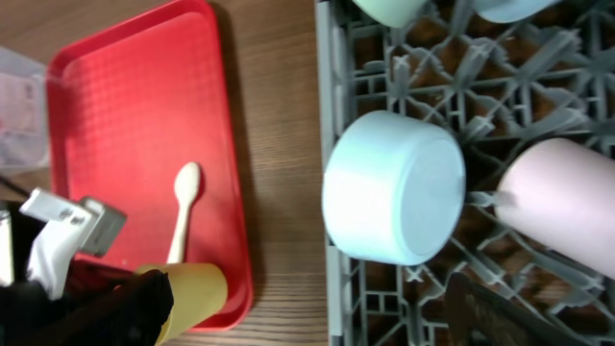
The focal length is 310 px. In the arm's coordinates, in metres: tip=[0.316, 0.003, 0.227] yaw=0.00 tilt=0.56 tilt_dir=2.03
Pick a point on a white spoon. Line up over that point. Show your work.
White spoon: pixel (188, 176)
Spot straight below the gripper: (352, 236)
Error right in the picture ≈ -0.212 m
Error up in the picture ≈ 0.048 m
Picture right, in the arm's axes = (cos(yaw), sin(yaw)) = (cos(0.00), sin(0.00)) = (1.000, 0.000)
Picture up, in the arm's axes = (-sin(yaw), cos(yaw)) = (0.000, 1.000)
Move = error right * picture right + error up * picture up = -0.212 * (1.000, 0.000) + 0.048 * (0.000, 1.000) = (-0.212, 0.048) m
Goal = tip + move = (0.316, 0.003) + (-0.212, 0.048) = (0.104, 0.051) m
Length of the move = sqrt((-0.212)^2 + 0.048^2) = 0.217 m
Lined up before the move (within 0.02 m)? 0.217 >= 0.02, so no
